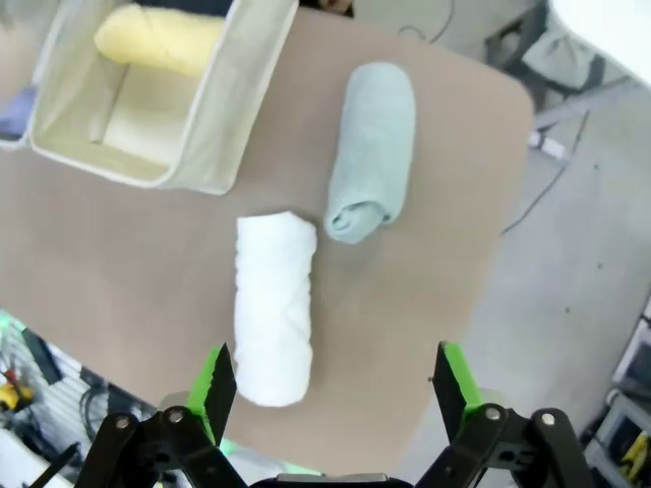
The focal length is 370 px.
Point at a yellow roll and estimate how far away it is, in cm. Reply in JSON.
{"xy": [148, 36], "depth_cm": 33.4}
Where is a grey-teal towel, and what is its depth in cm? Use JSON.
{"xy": [371, 102], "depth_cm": 33.0}
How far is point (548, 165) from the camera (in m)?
1.239
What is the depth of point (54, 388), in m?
0.682
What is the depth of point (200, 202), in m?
0.435
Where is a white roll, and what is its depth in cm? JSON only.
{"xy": [277, 244], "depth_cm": 35.3}
